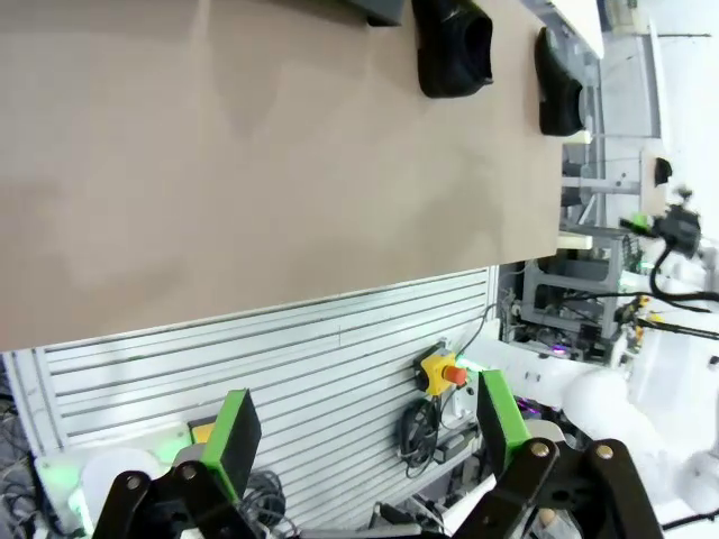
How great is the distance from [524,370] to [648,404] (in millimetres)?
2413

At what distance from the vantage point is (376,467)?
841 mm

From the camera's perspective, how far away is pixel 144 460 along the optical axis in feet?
1.506

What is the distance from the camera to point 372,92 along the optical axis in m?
0.500

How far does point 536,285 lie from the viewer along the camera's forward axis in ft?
8.496

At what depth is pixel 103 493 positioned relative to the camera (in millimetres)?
392

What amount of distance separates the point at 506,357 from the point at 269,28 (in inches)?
31.70

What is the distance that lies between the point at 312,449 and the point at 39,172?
2.077ft

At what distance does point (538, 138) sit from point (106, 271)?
86.9cm

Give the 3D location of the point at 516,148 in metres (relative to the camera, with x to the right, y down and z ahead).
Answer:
(0.306, -0.259, 0.766)

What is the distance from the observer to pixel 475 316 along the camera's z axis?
3.283 feet

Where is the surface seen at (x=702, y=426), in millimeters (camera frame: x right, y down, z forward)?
(2404, 1068, 2045)

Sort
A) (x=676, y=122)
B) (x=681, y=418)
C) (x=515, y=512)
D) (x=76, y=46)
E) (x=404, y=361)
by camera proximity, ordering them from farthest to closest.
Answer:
1. (x=676, y=122)
2. (x=681, y=418)
3. (x=404, y=361)
4. (x=76, y=46)
5. (x=515, y=512)

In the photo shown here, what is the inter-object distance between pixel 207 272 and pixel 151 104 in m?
0.176

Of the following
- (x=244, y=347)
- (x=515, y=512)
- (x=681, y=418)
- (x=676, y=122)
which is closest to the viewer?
(x=515, y=512)

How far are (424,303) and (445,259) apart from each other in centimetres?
21.7

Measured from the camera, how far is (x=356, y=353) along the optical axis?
29.30 inches

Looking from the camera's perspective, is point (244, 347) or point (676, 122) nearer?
point (244, 347)

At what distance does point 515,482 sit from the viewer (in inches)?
3.24

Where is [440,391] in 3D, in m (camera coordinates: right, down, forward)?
(0.161, 0.245, 0.838)

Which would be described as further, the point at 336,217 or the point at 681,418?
the point at 681,418

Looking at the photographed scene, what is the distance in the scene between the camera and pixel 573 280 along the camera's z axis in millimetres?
2374

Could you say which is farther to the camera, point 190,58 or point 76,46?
point 190,58
